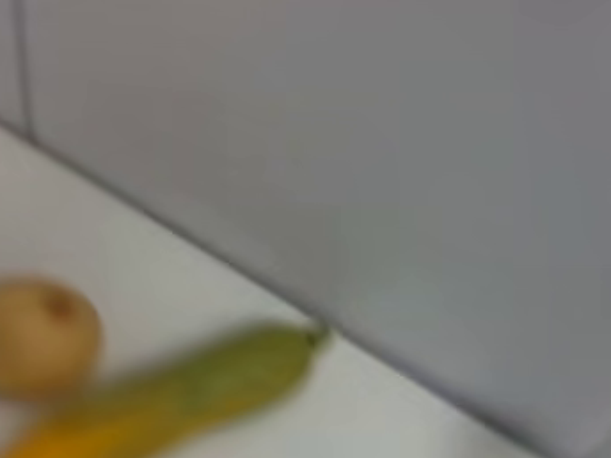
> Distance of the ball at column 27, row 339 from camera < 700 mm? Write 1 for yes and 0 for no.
1
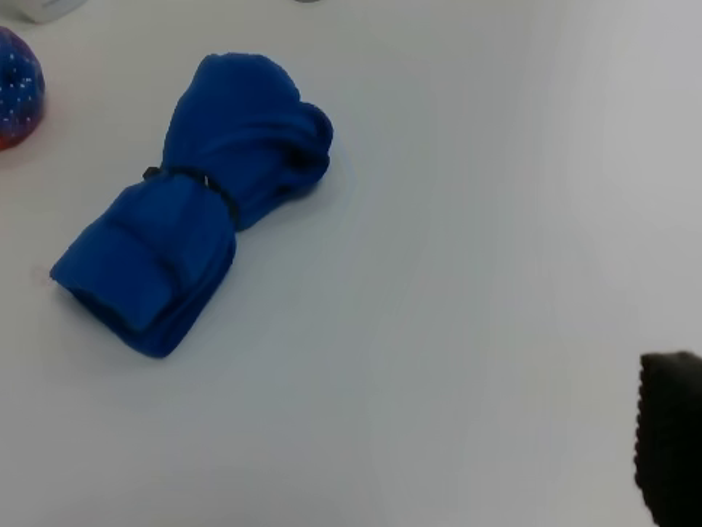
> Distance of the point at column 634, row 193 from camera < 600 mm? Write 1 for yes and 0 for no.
1
